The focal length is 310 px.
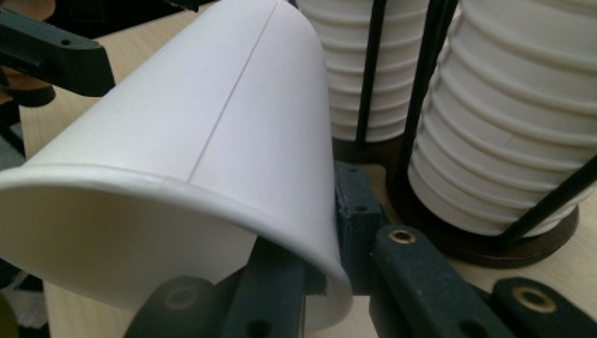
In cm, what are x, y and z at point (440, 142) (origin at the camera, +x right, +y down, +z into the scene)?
(7.0, -1.3, 14.9)

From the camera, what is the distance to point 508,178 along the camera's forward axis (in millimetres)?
132

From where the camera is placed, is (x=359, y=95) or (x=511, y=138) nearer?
(x=511, y=138)

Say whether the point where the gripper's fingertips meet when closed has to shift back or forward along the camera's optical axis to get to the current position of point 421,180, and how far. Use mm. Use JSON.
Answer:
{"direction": "forward", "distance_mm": 62}

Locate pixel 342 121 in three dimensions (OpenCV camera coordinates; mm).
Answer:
(31, -32, 211)

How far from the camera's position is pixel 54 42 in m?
0.102

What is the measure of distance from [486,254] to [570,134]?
77mm

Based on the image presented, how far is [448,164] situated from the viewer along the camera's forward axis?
151 millimetres

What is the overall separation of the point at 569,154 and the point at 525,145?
14 mm

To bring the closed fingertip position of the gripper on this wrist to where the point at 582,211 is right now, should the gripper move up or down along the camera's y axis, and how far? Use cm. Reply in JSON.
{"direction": "down", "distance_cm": 2.0}

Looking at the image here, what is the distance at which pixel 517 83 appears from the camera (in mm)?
109

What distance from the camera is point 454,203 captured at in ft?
0.516

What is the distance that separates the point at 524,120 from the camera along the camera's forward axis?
114 millimetres

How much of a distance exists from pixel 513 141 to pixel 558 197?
3.1 cm

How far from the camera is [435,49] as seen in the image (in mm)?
137

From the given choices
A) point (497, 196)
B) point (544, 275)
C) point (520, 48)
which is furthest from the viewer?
point (544, 275)

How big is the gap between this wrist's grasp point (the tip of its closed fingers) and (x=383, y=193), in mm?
105

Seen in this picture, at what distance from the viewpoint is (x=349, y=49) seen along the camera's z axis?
17.0 centimetres

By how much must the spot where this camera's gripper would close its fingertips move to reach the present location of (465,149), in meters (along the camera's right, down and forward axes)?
(0.067, -0.015, 0.026)

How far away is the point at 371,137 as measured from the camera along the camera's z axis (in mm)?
216

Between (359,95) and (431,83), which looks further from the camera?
(359,95)

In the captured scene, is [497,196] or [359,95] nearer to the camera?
[497,196]

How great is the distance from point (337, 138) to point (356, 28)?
83 mm

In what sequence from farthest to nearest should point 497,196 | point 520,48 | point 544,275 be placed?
point 544,275, point 497,196, point 520,48

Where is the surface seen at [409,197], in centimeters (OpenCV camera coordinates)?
(6.9, 1.8, 18.9)

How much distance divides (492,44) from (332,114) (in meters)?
0.109

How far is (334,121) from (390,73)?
0.050m
